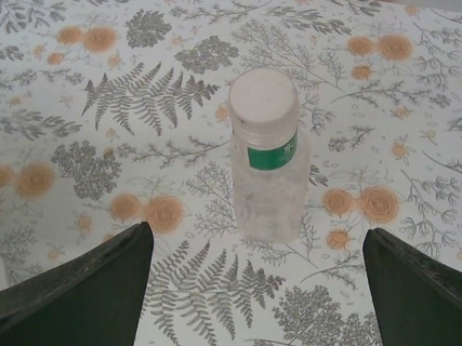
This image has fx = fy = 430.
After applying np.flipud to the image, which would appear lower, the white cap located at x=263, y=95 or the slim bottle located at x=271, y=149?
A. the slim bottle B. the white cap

B

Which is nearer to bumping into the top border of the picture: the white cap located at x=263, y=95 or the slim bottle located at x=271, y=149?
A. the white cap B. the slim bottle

A

